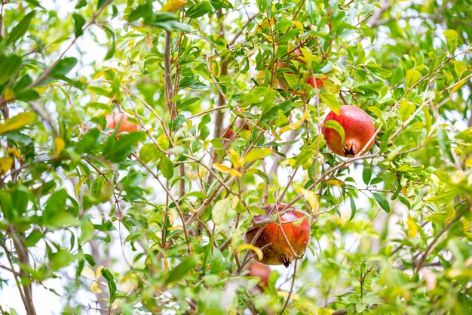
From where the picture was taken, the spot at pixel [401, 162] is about 41.4 inches away.
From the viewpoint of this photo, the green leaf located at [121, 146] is 31.9 inches away.
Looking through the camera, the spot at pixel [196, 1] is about 41.8 inches away.
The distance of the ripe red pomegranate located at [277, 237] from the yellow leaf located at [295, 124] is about 7.4 inches.
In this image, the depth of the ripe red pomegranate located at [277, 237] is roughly 40.9 inches.
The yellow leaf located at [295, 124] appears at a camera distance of 36.6 inches.
